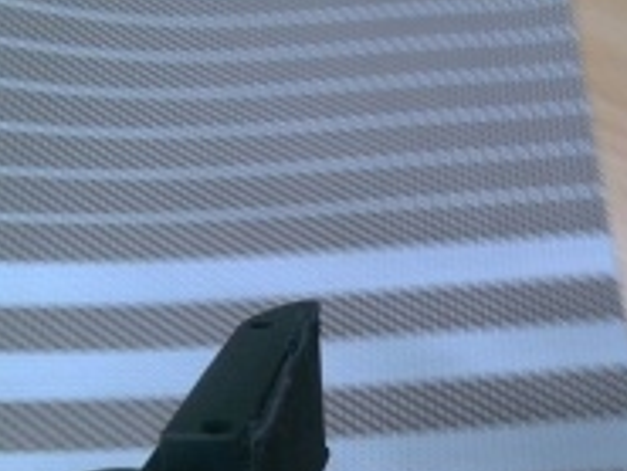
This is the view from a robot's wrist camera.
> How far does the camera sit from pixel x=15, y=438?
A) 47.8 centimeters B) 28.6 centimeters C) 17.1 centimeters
C
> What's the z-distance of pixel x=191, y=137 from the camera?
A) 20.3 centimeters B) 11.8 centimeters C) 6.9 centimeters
A
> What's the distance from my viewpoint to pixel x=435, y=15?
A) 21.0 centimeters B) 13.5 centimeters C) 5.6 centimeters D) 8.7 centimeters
A
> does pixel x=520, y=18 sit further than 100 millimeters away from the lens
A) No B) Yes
B
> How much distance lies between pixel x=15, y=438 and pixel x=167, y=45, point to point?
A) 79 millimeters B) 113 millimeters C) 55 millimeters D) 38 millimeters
B
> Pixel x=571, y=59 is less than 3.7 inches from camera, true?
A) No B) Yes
A
